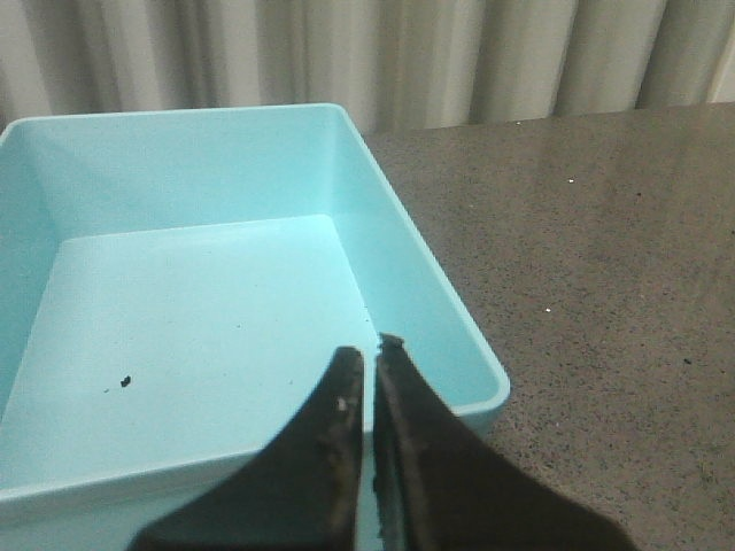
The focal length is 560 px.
pixel [186, 262] depth (from camera): 16.9 inches
pixel [276, 386] depth (from camera): 13.2 inches
pixel [46, 251] depth (from camera): 16.1 inches
pixel [311, 132] depth (from camera): 17.8 inches
